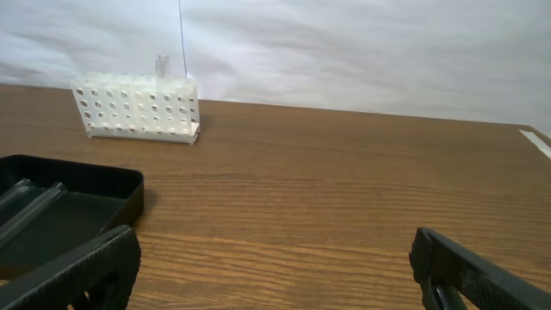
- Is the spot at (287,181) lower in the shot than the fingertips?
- no
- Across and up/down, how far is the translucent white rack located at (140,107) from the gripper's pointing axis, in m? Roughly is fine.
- 0.22 m to the left, 0.07 m down
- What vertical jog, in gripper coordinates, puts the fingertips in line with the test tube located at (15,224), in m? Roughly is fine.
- 0.13 m down
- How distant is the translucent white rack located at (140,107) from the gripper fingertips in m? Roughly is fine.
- approximately 0.42 m
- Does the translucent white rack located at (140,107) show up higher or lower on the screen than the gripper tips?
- higher
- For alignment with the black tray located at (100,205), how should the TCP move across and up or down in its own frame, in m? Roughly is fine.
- 0.21 m to the left, 0.14 m down
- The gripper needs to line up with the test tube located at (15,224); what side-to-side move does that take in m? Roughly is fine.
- 0.28 m to the left
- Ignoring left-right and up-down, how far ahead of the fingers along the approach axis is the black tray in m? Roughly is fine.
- approximately 0.19 m
